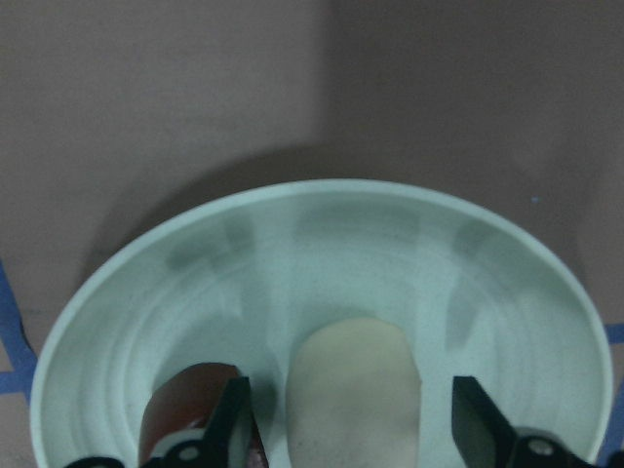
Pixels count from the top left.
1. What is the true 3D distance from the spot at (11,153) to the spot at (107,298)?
5 cm
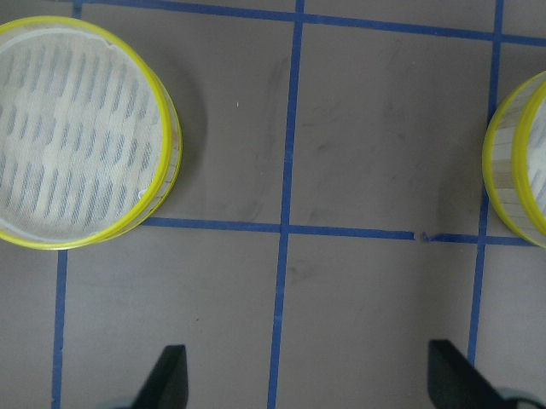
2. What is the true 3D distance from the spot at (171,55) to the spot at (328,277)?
31 cm
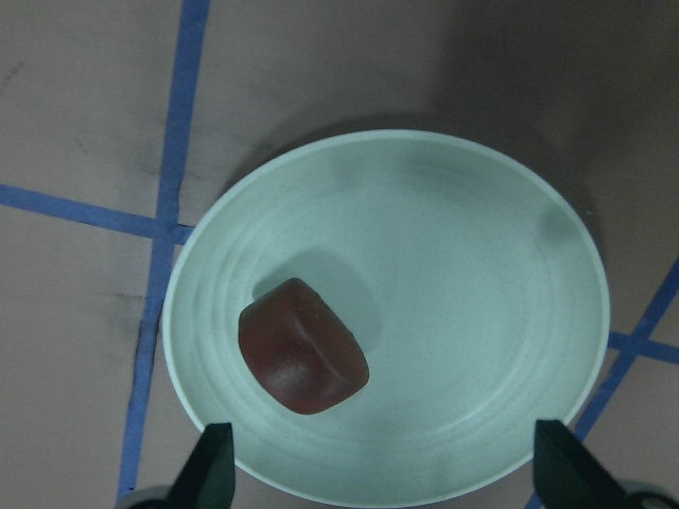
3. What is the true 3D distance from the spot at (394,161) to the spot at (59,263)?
16 cm
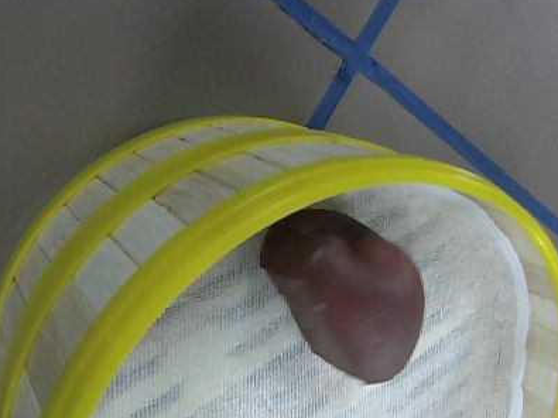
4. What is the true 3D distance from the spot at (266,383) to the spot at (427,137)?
18 cm
